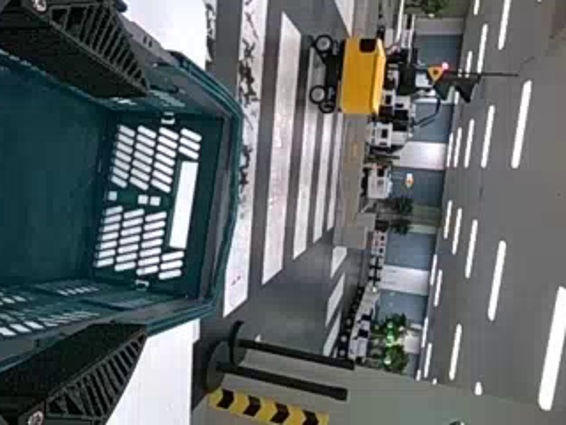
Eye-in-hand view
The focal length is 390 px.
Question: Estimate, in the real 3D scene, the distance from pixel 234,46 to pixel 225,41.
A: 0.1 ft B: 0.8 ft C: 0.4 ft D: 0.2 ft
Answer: C: 0.4 ft

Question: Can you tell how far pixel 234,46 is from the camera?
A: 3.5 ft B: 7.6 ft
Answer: B: 7.6 ft

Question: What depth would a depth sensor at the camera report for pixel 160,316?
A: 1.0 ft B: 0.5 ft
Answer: A: 1.0 ft

